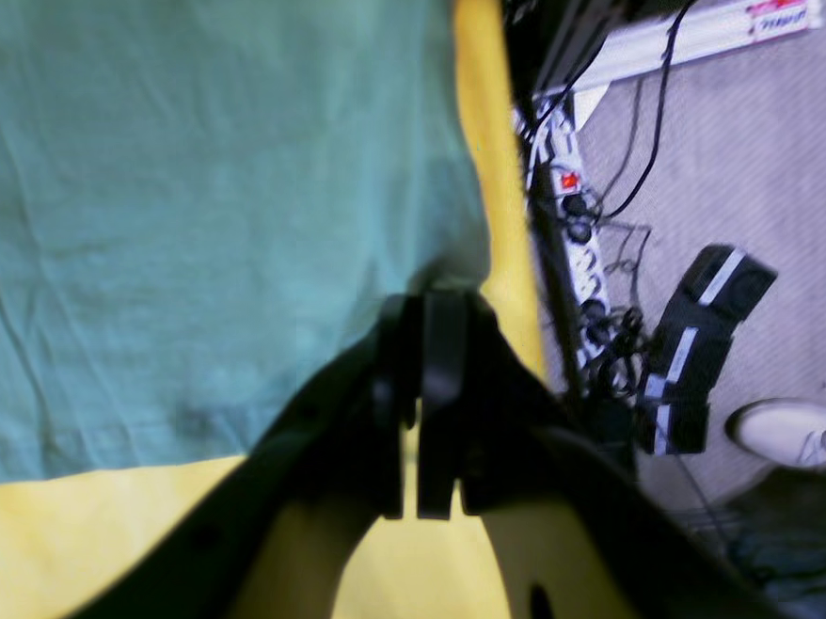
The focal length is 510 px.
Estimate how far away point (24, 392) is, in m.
0.203
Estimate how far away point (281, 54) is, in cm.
16.8
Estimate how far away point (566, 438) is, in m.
0.077
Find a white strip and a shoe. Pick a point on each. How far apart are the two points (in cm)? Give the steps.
White strip: pixel (737, 255), depth ≈ 86.9 cm
Shoe: pixel (790, 431), depth ≈ 89.0 cm
Gap across the image ≈ 32.3 cm
Depth gap = 89.0 - 86.9 = 2.1 cm
Total distance = √(gap across the image² + depth gap²) = √(32.3² + 2.1²) = 32.4 cm
